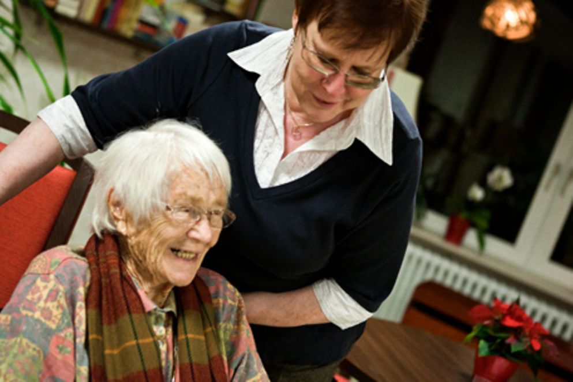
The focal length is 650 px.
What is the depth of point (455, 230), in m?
4.801
